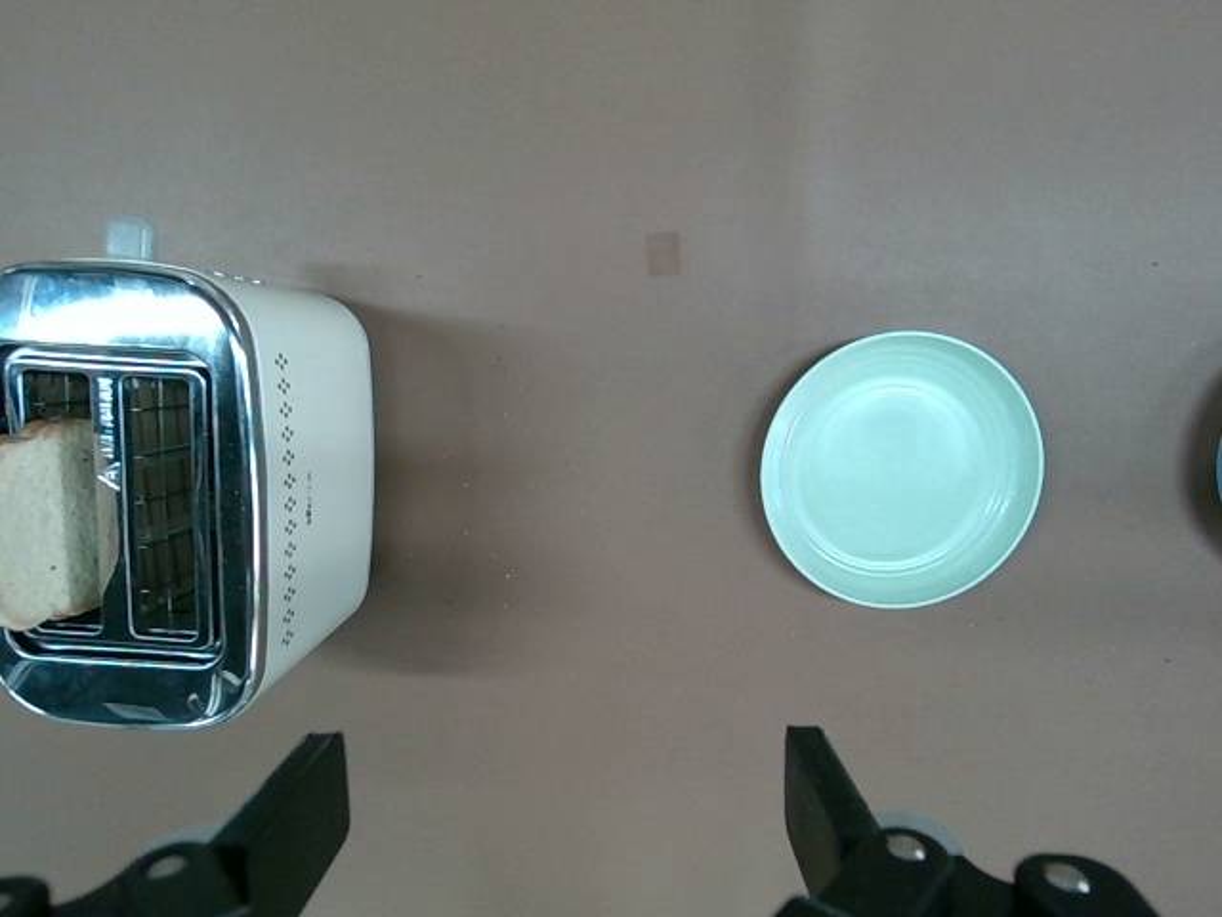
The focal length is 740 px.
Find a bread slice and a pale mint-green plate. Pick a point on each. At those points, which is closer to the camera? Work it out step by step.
Bread slice: pixel (58, 539), depth: about 37.7 cm
Pale mint-green plate: pixel (902, 472), depth: about 53.5 cm
Depths: 37.7 < 53.5
Closer: bread slice
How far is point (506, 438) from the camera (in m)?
0.550
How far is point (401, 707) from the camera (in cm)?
58.5
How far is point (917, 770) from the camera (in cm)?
57.8
